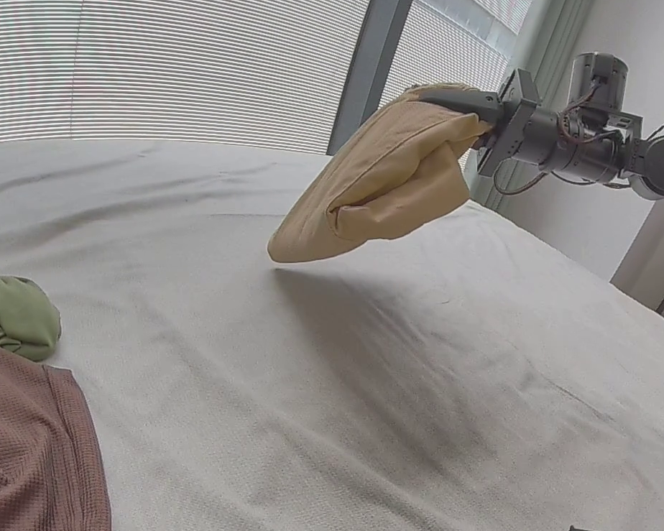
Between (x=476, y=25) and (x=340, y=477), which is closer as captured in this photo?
(x=340, y=477)

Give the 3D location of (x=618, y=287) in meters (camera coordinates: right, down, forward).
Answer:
(1.701, 0.056, 1.851)

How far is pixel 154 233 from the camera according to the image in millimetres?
501

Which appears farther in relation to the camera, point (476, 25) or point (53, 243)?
point (476, 25)

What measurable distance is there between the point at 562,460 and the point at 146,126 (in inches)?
54.30

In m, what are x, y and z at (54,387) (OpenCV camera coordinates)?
(-0.209, 0.078, 0.235)

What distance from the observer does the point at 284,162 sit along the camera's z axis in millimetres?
1140

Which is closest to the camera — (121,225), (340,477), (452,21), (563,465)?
(340,477)

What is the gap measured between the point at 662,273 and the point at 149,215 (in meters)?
2.771

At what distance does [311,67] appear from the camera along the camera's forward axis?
1415 millimetres

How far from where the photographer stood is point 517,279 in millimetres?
716

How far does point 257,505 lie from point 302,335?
0.633 ft

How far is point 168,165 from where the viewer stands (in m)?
0.831

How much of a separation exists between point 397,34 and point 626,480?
62.47 inches

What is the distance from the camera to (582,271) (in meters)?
0.988

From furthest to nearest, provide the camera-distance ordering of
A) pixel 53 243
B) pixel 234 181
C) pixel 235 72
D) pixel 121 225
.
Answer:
pixel 235 72
pixel 234 181
pixel 121 225
pixel 53 243

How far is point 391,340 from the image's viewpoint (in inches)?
16.16

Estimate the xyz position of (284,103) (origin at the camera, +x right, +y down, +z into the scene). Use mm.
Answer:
(-186, -624, 1426)

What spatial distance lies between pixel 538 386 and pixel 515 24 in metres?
1.987

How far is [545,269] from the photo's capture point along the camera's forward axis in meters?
0.867

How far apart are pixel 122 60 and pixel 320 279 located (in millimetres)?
1059

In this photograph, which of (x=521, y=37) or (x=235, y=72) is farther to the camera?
(x=521, y=37)

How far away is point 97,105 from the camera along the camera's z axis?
105.4 cm
